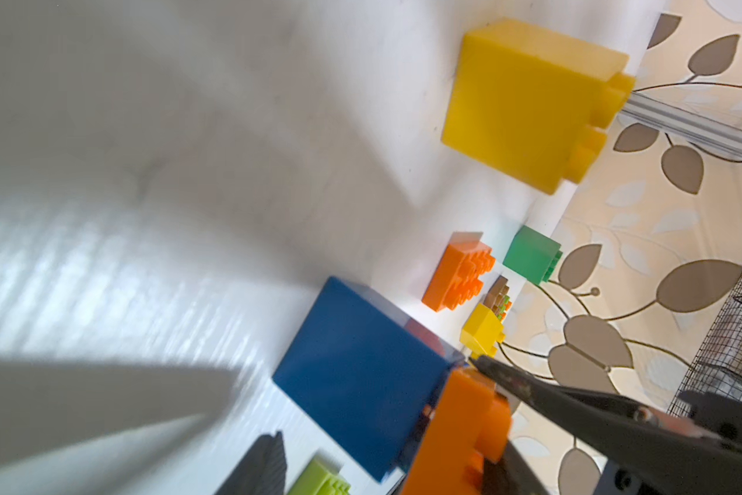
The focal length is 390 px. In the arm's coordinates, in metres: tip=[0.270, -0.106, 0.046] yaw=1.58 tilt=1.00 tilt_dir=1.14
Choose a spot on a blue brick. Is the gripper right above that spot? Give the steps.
Blue brick: pixel (364, 376)
Where the gripper would land: (362, 437)
Error right in the image ≈ 0.010 m
Error up in the image ≈ 0.009 m
Image right, in the arm's axes = (cos(yaw), sin(yaw)) = (cos(1.58), sin(1.58)) = (-0.009, 1.000)
Image up, in the arm's axes = (-sin(yaw), cos(yaw)) = (-1.000, -0.009)
Move = error right × image right + error up × image up = 0.010 × (-0.009, 1.000) + 0.009 × (-1.000, -0.009) = (-0.009, 0.010) m
New position = tip + move = (0.270, -0.106) + (-0.009, 0.010) = (0.261, -0.096) m
Distance to move = √((-0.009)² + 0.010²) = 0.013 m
Lined up (within 0.02 m)? 0.013 < 0.02, so yes
